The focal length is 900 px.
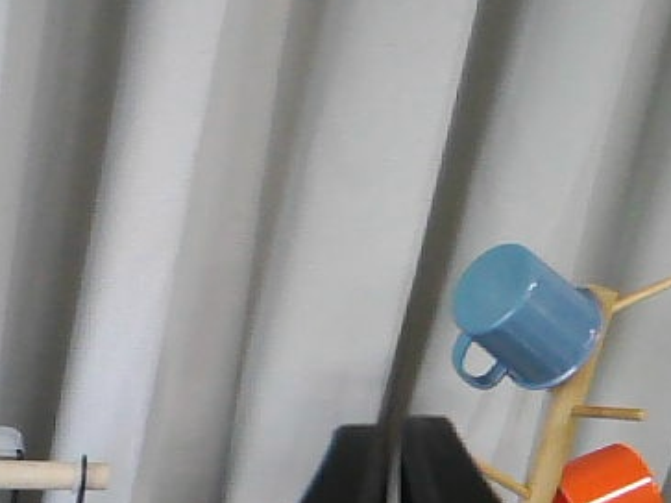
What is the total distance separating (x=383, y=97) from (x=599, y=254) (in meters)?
0.229

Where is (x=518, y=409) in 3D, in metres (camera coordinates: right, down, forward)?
(0.150, 0.130, 0.733)

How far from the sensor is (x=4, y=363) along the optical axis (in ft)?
2.009

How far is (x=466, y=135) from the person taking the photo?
0.675 m

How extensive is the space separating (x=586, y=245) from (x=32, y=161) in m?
0.411

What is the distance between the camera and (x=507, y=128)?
673mm

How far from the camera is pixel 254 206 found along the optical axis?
0.640m

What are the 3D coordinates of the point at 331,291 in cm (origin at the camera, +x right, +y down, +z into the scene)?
(-0.3, 2.9, 67.4)

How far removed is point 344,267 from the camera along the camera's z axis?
2.193ft

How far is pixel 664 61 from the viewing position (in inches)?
27.03

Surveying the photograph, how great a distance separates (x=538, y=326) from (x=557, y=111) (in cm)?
21.2

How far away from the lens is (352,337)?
68.4cm

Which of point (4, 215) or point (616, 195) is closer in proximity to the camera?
point (4, 215)

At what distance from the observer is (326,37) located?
2.044ft

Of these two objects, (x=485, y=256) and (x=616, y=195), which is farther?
(x=616, y=195)

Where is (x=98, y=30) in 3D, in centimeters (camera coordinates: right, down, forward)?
(-14.9, -14.0, 59.3)

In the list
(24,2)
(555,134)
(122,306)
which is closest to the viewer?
(24,2)

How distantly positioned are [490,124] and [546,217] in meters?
0.085

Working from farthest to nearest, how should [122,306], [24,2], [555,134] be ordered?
[555,134] > [122,306] > [24,2]

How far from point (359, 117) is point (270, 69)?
73mm

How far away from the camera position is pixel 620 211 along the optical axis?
28.14 inches

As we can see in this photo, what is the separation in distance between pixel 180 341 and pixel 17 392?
4.31 inches

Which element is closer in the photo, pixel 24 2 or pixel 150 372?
pixel 24 2
